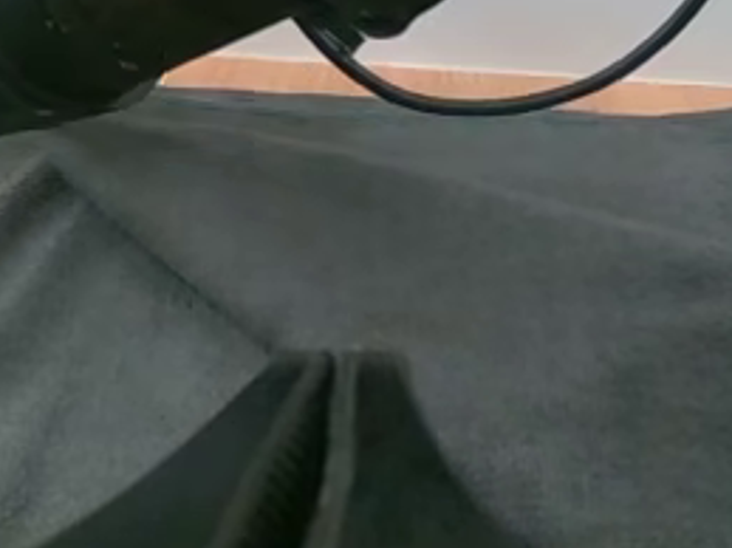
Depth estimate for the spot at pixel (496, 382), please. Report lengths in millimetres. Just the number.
324
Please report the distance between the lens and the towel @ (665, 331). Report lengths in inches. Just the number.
13
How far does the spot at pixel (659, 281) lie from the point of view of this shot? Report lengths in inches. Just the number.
14
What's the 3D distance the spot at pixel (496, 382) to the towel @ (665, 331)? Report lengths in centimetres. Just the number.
6
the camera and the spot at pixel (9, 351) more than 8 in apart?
yes
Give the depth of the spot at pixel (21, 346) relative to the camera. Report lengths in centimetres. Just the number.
34
